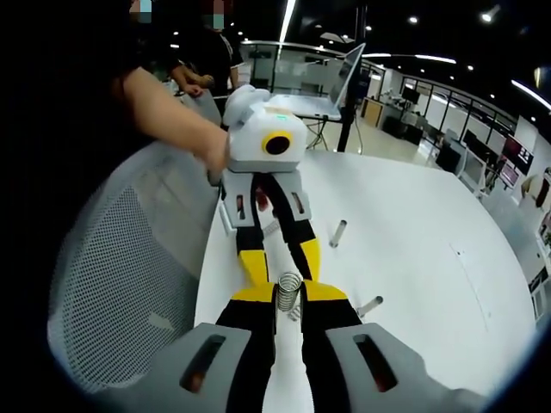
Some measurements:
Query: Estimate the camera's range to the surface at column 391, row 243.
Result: ~12.7 inches.
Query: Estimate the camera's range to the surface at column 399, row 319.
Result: ~7.8 inches.
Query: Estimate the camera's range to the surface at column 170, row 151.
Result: ~10.3 inches.
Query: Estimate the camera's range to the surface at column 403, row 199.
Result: ~17.8 inches.
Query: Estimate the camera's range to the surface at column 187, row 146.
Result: ~8.3 inches.
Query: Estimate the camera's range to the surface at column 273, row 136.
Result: ~5.8 inches.
